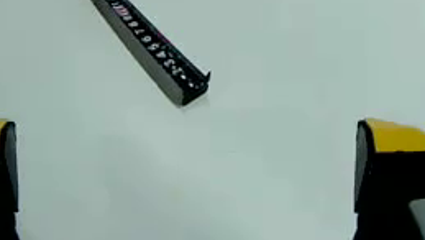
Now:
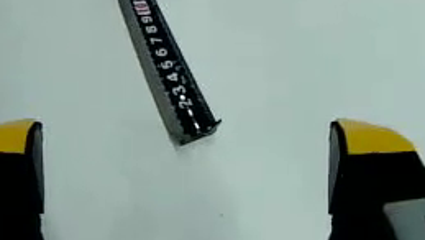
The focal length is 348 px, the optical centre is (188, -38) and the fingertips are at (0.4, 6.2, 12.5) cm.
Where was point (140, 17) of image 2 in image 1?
[122, 17]
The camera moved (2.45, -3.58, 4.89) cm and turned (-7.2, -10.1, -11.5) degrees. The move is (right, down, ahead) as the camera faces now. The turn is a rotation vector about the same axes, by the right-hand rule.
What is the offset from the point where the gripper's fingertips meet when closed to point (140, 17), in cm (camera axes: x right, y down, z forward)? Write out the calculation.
Match in image 1: (122, 17)
Lens distortion: small
With the camera's turn undone = (122, 17) rotated by (7.2, 10.1, 11.5) degrees = (179, -35)
Shift in y = -35 - 17 = -52 px
Pixels from centre = -35 - (-38) = 3 px
Depth = (focal length * move down - pixels from centre * move ahead) / shift = (348 * (-3.58) - 3 * 4.89) / (-52) = (-1245.84 - 14.67) / (-52) = -1260.51 / (-52) = 24.2 cm
Right of the camera = (x - centre x) * depth / focal length = (140 - 188) * 24.2 / 348 = -3.3 cm
Down from the camera = (y - centre y) * depth / focal length = (17 - (-38)) * 24.2 / 348 = 3.8 cm
Offset = (right, down, depth) - fingertips = (-3.3, 3.8, 24.2) - (0.4, 6.2, 12.5) = (-3.7, -2.4, 11.7) cm
Would the fingertips close on that exact spot? no
